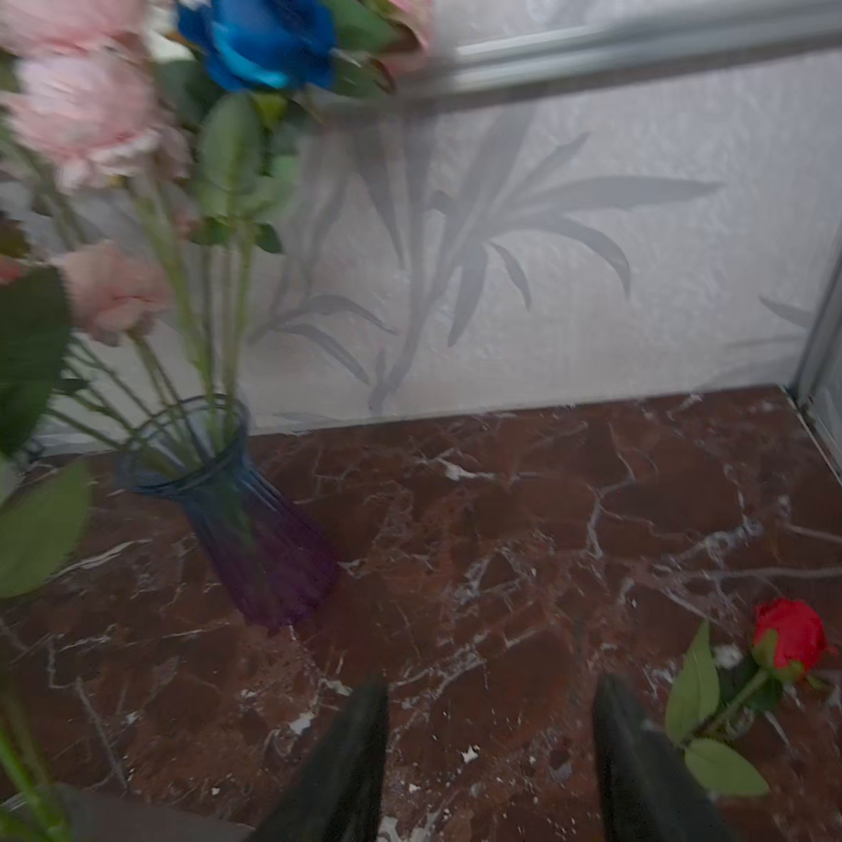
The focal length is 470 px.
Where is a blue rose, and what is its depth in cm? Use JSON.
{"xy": [266, 42], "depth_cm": 22.8}
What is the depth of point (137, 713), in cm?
45.5
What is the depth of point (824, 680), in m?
0.395
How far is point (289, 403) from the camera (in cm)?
72.2
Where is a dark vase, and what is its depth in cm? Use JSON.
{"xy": [210, 436], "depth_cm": 38.7}
